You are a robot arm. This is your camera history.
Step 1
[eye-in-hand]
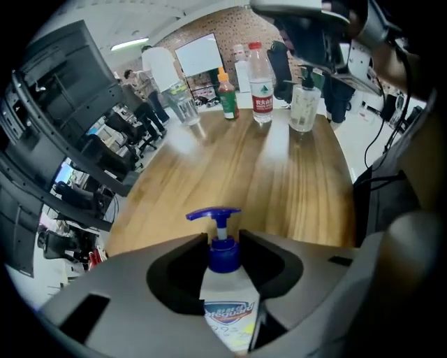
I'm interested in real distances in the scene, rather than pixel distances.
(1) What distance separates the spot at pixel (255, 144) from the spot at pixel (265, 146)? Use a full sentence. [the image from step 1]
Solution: distance from the spot at pixel (255, 144) to the spot at pixel (265, 146) is roughly 3 cm
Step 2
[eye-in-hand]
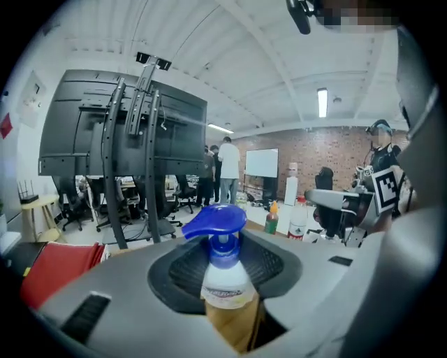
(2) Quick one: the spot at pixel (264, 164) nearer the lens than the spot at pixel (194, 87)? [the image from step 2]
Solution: no
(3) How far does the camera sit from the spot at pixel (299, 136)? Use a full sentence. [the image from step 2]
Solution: The range from the camera to the spot at pixel (299, 136) is 328 cm.
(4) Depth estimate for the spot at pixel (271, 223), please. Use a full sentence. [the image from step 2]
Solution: In camera coordinates, the spot at pixel (271, 223) has a depth of 45 cm.
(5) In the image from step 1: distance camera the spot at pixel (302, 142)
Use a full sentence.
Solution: The spot at pixel (302, 142) appears at a camera distance of 24 cm.
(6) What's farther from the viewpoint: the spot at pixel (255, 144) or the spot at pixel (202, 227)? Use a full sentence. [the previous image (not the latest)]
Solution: As for the spot at pixel (255, 144) and the spot at pixel (202, 227), the farther away is the spot at pixel (255, 144).
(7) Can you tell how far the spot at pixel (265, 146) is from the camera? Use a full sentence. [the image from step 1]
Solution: Along the camera's viewing axis, the spot at pixel (265, 146) is 26 cm out.
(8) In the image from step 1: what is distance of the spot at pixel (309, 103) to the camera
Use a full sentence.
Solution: The range from the camera to the spot at pixel (309, 103) is 19 cm.
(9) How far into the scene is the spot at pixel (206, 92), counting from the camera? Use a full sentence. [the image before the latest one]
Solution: The spot at pixel (206, 92) lies at roughly 300 cm from the camera.
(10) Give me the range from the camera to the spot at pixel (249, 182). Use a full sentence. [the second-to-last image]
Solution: The distance from the camera to the spot at pixel (249, 182) is 22 cm.
